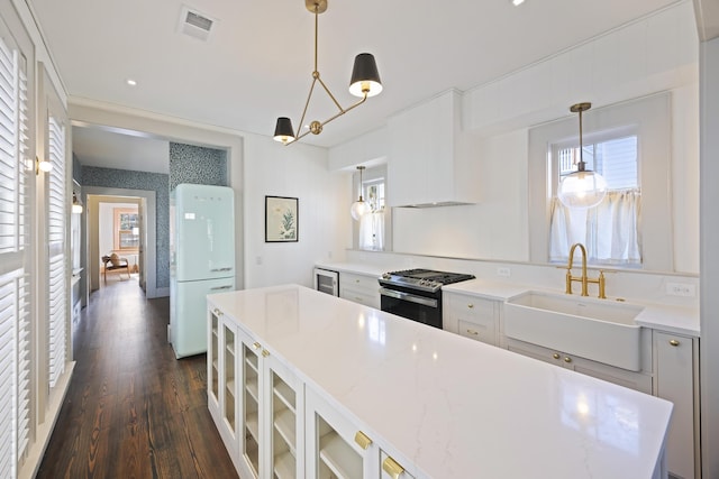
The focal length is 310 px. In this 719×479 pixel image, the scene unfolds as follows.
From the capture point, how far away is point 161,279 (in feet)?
22.4

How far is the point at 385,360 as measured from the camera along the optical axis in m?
1.14

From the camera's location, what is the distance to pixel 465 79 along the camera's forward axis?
258 centimetres

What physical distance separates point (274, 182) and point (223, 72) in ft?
5.68

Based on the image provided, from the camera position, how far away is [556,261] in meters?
2.61

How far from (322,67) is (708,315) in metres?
2.59

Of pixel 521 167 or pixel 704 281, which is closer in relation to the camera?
pixel 704 281

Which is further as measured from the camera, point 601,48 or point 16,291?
point 601,48

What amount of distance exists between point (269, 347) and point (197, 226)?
259 centimetres

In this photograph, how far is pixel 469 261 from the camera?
311cm

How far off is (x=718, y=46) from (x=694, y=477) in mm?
1945

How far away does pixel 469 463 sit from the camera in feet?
2.05

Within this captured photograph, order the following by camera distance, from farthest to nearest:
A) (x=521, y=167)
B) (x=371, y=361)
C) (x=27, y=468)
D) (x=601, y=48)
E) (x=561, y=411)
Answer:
(x=521, y=167) → (x=601, y=48) → (x=27, y=468) → (x=371, y=361) → (x=561, y=411)

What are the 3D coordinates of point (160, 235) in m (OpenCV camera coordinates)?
(-4.40, -0.10, 6.89)

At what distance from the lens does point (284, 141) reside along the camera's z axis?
204 cm

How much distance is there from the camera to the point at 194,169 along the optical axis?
12.6 ft

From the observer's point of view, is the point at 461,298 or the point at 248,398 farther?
the point at 461,298

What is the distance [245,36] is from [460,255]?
8.69 feet

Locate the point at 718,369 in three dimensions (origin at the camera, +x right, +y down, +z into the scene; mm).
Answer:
(1409, 512, 1226)

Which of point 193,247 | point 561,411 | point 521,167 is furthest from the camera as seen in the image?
point 193,247

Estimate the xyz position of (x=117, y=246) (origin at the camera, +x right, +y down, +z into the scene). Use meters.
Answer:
(-9.08, 0.25, 11.71)

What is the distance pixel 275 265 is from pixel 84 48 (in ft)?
8.86

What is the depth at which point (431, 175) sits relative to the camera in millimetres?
2965
